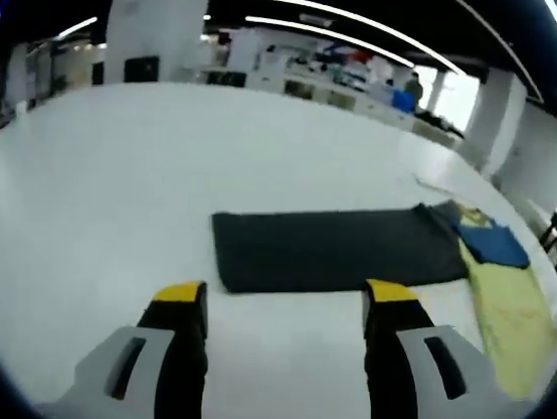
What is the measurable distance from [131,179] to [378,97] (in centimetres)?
302.8

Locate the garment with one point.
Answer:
(506, 293)

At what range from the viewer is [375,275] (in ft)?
0.593

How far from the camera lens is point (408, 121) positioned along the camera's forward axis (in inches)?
77.33

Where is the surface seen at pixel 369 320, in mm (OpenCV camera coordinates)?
(40, 51, 80)

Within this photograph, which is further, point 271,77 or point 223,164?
point 271,77

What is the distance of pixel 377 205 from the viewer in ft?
0.917

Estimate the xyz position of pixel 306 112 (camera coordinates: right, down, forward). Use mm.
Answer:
(90, -317, 646)

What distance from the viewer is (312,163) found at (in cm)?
34.3

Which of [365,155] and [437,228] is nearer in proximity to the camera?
[437,228]

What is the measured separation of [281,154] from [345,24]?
6.158 m

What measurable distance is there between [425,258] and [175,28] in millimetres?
2687

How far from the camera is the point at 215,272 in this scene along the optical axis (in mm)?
160

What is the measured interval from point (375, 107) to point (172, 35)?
2.365 m

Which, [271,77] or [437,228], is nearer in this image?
[437,228]

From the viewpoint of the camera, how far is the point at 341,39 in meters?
4.426

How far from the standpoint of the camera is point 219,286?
5.95 inches

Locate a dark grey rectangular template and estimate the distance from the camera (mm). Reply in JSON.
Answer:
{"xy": [336, 249], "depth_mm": 201}

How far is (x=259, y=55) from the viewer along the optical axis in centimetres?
172.2
